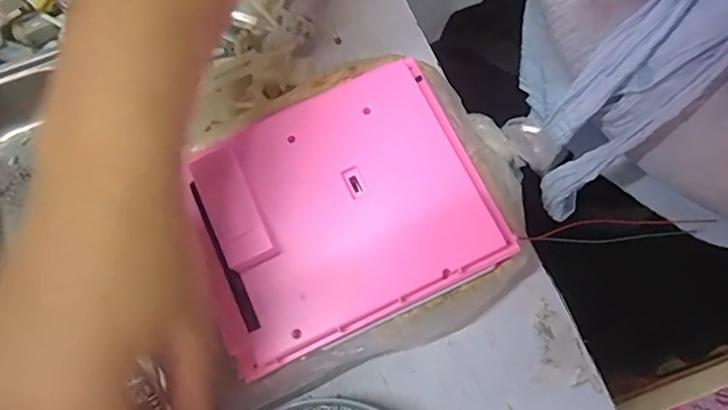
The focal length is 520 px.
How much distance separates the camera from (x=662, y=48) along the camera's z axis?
23.5 cm

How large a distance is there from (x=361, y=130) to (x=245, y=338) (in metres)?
0.13

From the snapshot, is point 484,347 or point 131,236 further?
point 484,347

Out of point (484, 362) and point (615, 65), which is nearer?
point (615, 65)

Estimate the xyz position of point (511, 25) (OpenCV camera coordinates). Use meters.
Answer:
(0.119, -0.145, 0.415)

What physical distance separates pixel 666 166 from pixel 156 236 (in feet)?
0.84

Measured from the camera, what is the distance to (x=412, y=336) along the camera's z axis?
11.13 inches

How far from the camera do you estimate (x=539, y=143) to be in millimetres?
297

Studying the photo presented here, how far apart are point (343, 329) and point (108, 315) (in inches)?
4.73

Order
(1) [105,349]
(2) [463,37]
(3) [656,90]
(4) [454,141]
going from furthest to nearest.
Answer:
(2) [463,37], (4) [454,141], (3) [656,90], (1) [105,349]

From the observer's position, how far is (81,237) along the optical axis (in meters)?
0.17

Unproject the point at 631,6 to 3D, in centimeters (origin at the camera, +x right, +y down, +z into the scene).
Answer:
(12.3, -9.1, 23.6)

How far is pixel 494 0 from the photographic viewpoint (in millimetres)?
484

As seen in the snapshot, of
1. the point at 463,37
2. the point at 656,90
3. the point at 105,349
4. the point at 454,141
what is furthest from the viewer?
the point at 463,37

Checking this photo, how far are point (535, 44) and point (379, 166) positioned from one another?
0.17m

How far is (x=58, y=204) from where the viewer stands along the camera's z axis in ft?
0.57

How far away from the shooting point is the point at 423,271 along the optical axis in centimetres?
26.3

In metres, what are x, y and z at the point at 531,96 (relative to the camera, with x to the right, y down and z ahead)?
(0.125, -0.081, 0.385)

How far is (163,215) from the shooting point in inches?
7.27

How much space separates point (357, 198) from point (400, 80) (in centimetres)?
7.7

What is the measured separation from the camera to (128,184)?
18.0cm

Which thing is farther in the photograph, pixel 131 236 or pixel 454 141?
pixel 454 141

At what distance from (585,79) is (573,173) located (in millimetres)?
53
